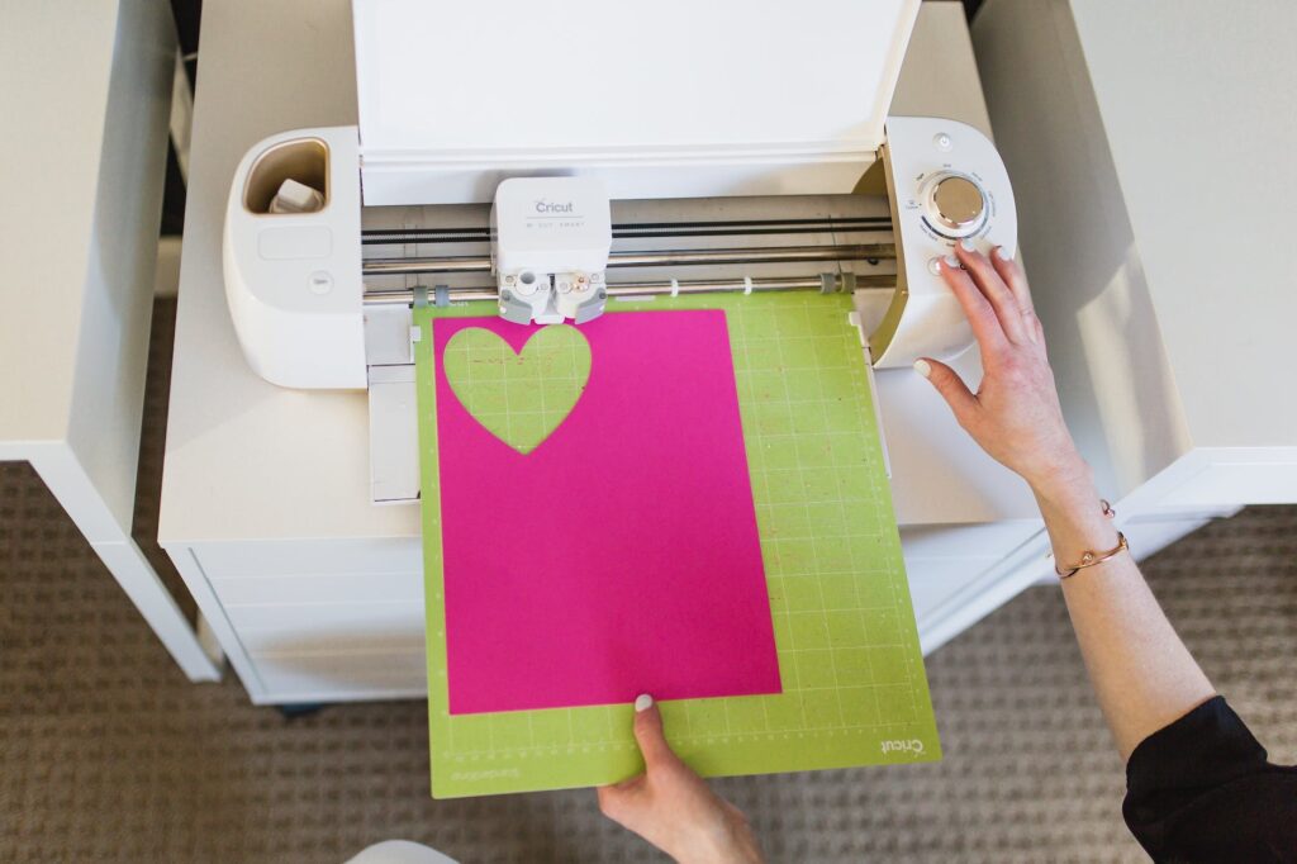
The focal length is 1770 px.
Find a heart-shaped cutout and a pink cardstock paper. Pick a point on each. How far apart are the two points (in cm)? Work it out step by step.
Heart-shaped cutout: at (518, 380), depth ≈ 125.3 cm
Pink cardstock paper: at (604, 532), depth ≈ 122.8 cm
Gap in the image plane ≈ 12.3 cm
Depth gap = 125.3 - 122.8 = 2.5 cm
Total distance = √(gap in the image plane² + depth gap²) = √(12.3² + 2.5²) = 12.6 cm
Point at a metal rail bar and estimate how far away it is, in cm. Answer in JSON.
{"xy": [649, 259], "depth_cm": 128.9}
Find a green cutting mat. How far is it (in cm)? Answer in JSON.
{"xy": [803, 582], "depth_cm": 123.4}
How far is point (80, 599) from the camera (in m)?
1.656
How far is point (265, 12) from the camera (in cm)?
139.4
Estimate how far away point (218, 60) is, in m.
1.370
